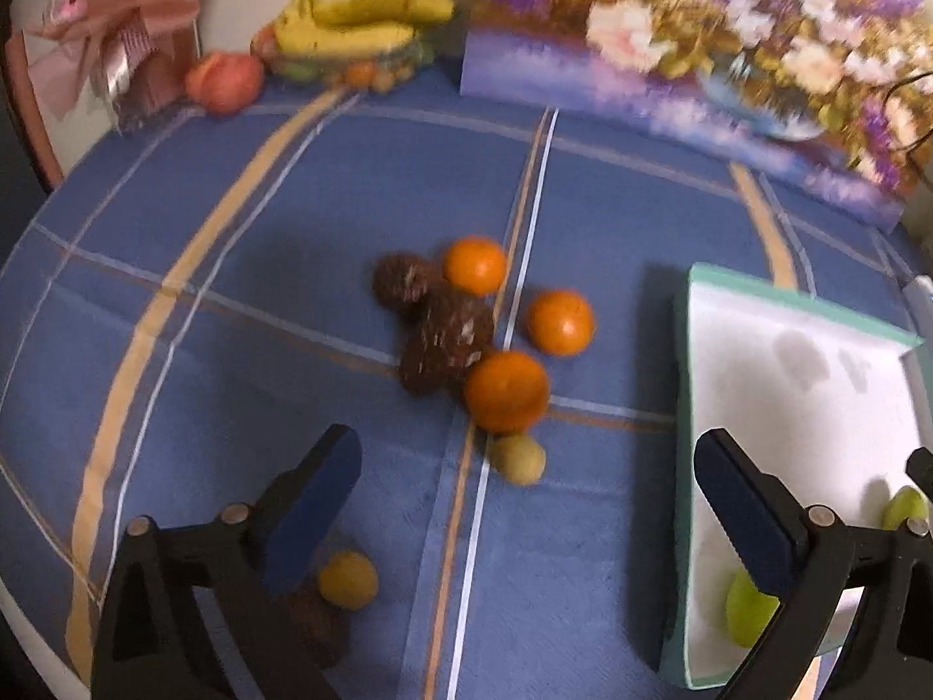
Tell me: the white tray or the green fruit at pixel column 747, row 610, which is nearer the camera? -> green fruit
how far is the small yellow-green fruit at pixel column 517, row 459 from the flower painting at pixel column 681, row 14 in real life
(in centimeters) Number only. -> 39.4
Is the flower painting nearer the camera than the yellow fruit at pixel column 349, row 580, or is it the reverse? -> yellow fruit
